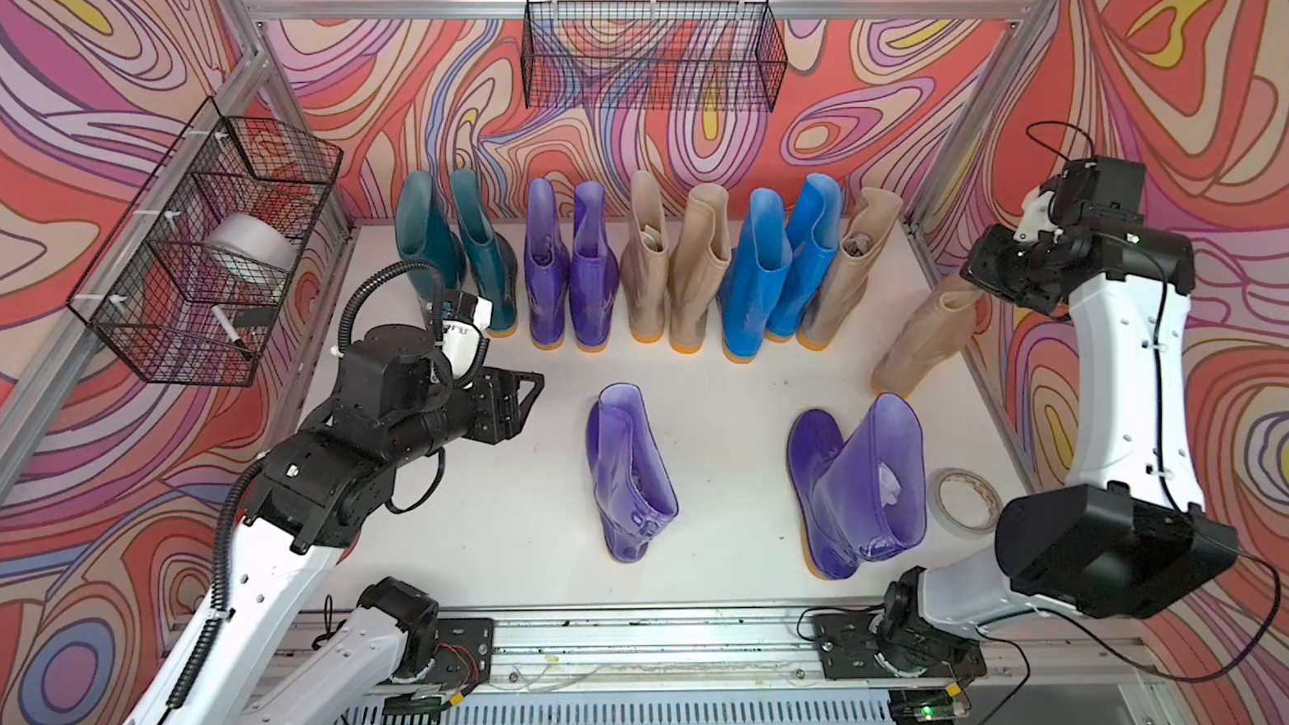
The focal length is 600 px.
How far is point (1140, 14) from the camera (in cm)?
74.5
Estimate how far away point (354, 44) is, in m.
0.972
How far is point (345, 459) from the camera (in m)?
0.452
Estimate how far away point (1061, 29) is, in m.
0.893
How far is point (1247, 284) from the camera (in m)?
0.623
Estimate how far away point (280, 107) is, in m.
1.010
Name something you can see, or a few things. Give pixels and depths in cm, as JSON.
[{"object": "purple boot", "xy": [639, 496], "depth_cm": 60.6}, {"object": "white tape roll in basket", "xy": [243, 234], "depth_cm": 75.6}]
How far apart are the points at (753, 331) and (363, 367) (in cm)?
65.0
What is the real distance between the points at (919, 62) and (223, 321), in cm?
112.1
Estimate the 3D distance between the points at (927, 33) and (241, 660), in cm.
115.8
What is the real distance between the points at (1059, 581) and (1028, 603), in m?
0.073
